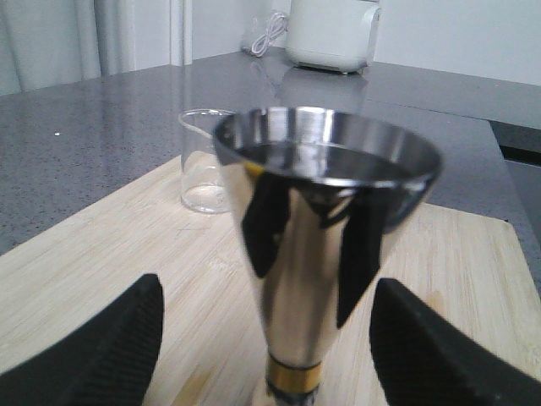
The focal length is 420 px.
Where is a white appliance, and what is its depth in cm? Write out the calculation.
Position in the image: (331, 33)
Edge pixels: (288, 27), (375, 39)
Apparent span = sqrt((375 - 288)^2 + (39 - 27)^2) = 88 px
Real span: about 20.6 cm
Depth = focal length * real span / apparent span = 420 * 20.6 / 88 = 98.3 cm
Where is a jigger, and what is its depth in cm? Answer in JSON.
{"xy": [324, 183], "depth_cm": 6.8}
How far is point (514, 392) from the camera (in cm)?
6.6
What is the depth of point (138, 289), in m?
0.100
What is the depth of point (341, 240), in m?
0.075
